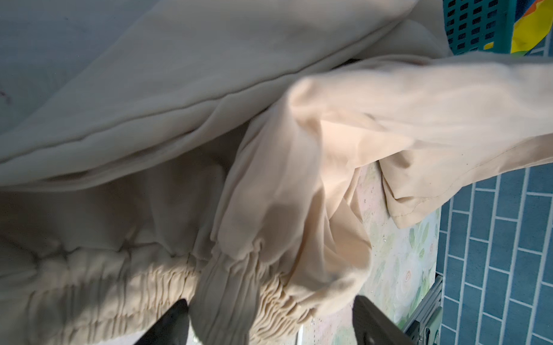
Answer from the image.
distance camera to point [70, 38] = 9.4 cm.
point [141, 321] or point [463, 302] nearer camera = Point [141, 321].
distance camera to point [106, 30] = 10.2 cm.
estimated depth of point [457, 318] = 60.6 cm.
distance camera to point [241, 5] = 11.8 cm.
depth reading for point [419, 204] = 31.7 cm.
